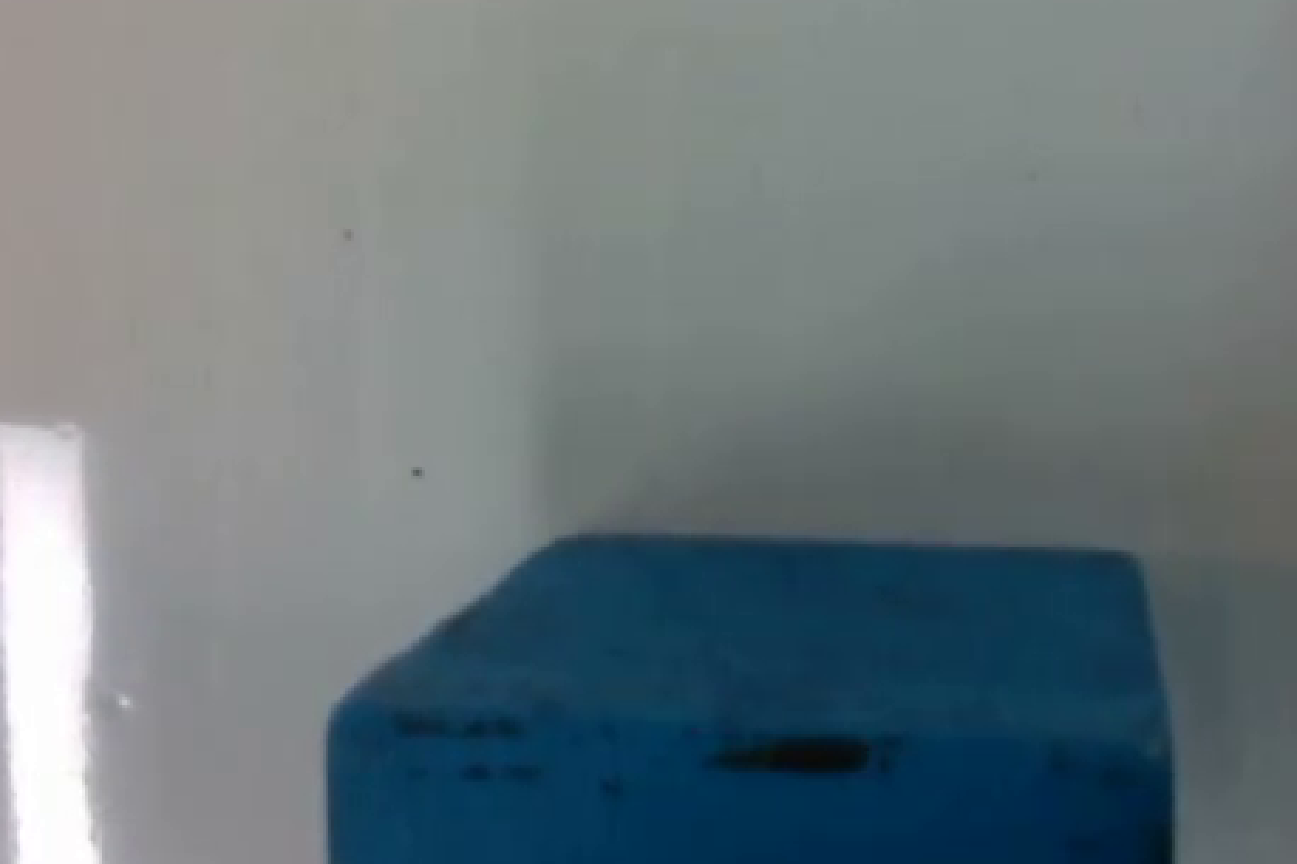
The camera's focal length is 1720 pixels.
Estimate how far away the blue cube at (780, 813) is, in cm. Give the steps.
True size ~ 5.1 cm
Opposite edges: (329, 813), (1173, 813)
Apparent size = 1173 - 329 = 844 px
Distance = focal length * true size / apparent size = 1720 * 5.1 / 844 = 10.4 cm
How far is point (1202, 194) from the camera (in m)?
0.141
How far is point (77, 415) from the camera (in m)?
0.162
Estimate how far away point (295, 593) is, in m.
0.161
